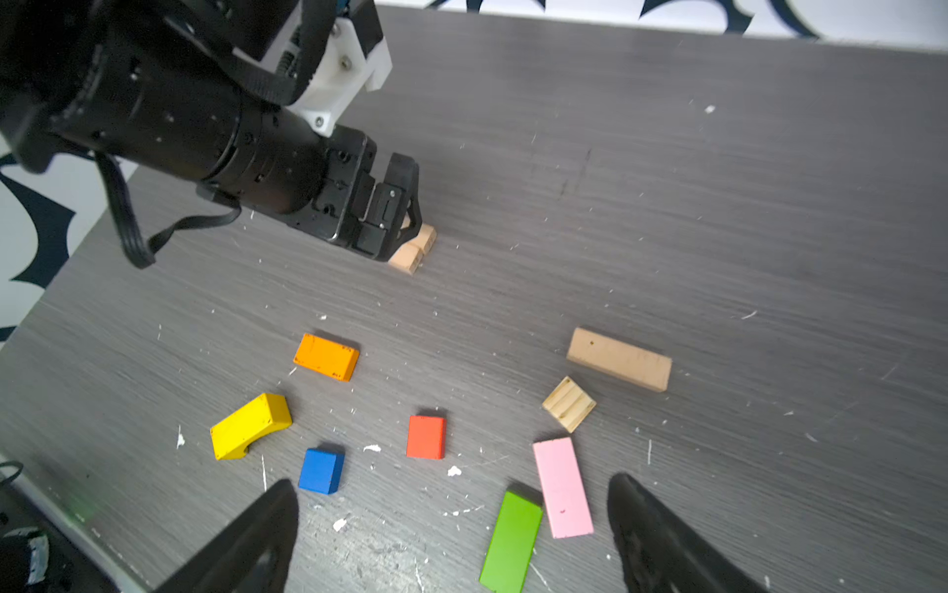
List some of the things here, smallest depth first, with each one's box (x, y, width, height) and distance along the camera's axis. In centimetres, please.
- green block: [479, 491, 64, 102], 23.6 cm
- pink block: [533, 437, 60, 102], 23.8 cm
- rectangular wooden block: [567, 328, 105, 64], 26.0 cm
- rectangular wooden block: [543, 376, 53, 57], 26.2 cm
- orange block: [407, 416, 39, 44], 27.3 cm
- blue cube: [298, 449, 47, 46], 27.9 cm
- rectangular wooden block: [210, 393, 82, 67], 29.2 cm
- orange block: [294, 334, 65, 48], 31.1 cm

